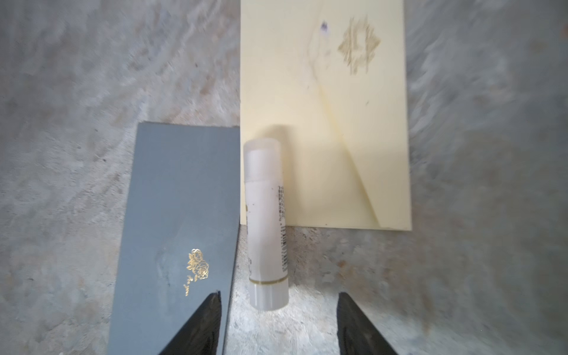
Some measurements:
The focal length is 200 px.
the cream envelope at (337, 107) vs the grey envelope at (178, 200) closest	The cream envelope
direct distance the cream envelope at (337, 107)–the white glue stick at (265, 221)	0.084 m
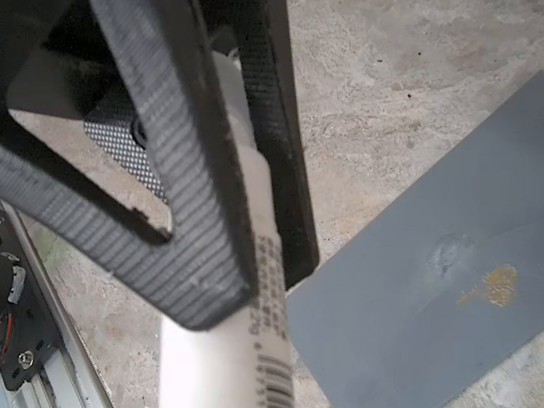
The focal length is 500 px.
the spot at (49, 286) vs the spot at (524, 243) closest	The spot at (524, 243)
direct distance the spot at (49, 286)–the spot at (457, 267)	0.366 m
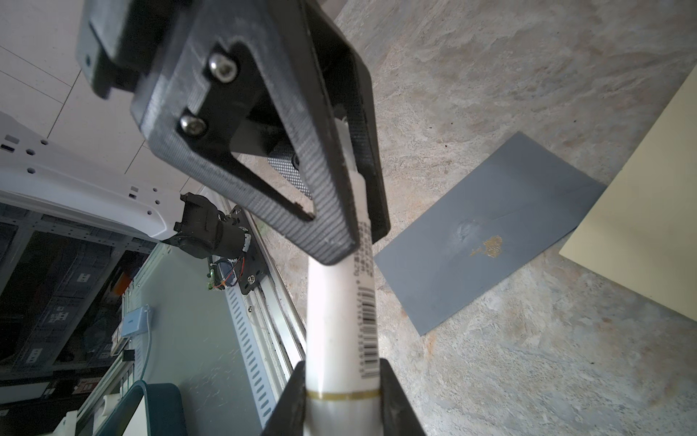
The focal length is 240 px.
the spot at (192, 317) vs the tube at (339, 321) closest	The tube at (339, 321)
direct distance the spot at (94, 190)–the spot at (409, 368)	0.421 m
